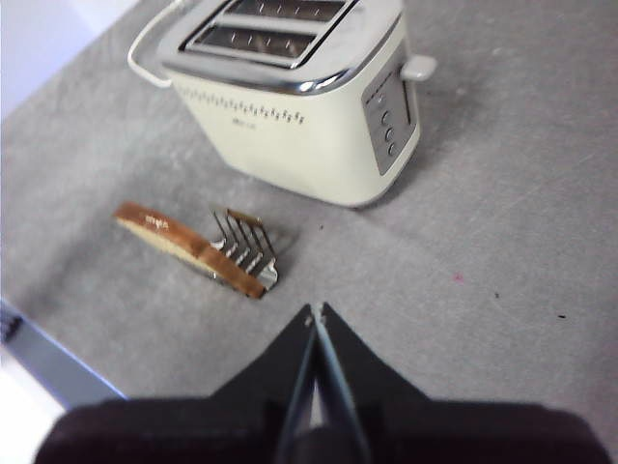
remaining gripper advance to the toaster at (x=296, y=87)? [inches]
approximately 10.7 in
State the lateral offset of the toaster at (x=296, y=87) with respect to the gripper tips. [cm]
left 1.7 cm
